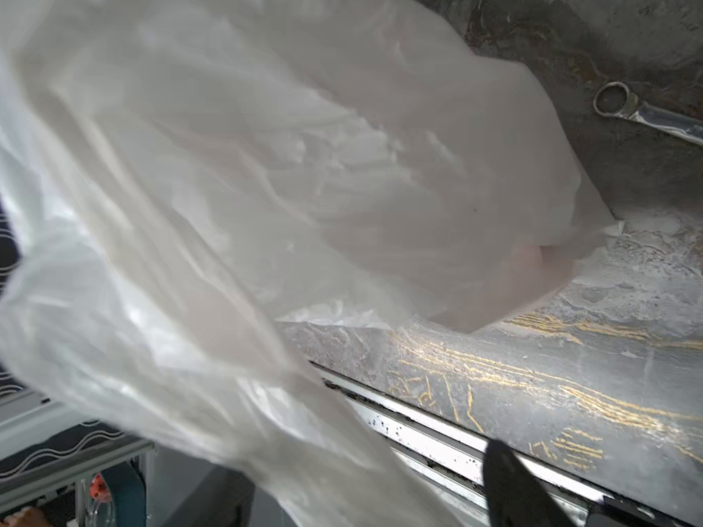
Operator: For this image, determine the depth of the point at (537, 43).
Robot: 263 mm
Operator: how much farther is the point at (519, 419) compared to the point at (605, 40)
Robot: 46 mm
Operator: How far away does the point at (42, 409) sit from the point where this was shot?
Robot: 406 mm
